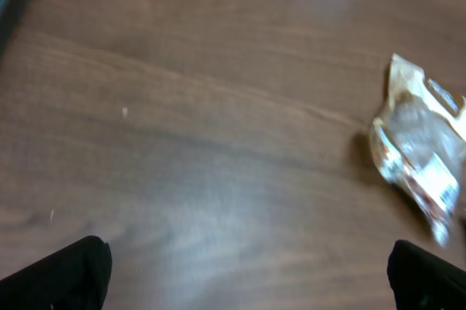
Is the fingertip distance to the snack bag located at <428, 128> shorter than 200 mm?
No.
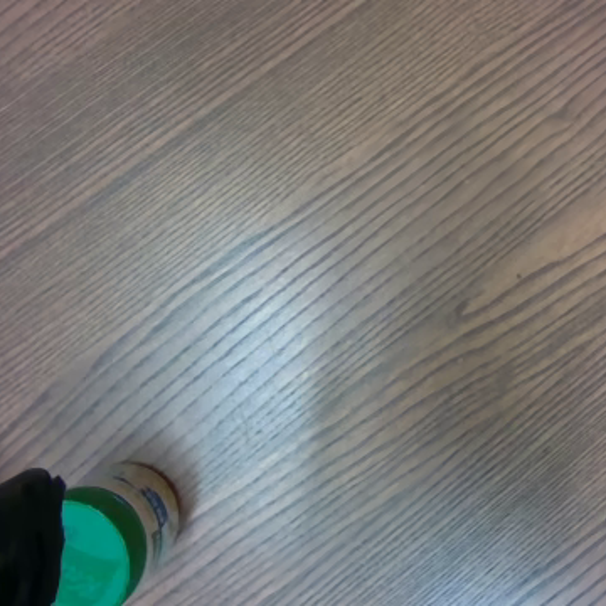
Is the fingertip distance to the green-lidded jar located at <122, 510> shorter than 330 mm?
Yes.
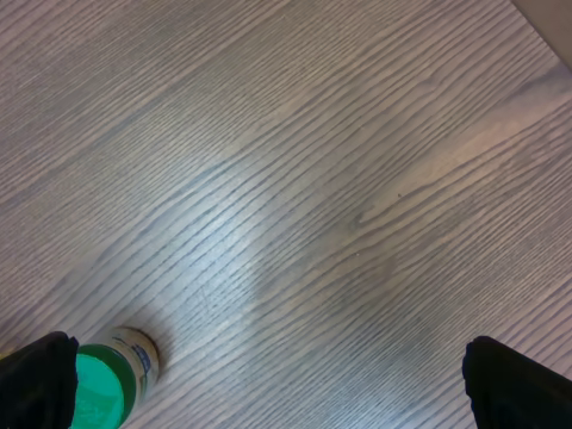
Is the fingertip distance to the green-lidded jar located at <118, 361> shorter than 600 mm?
Yes.
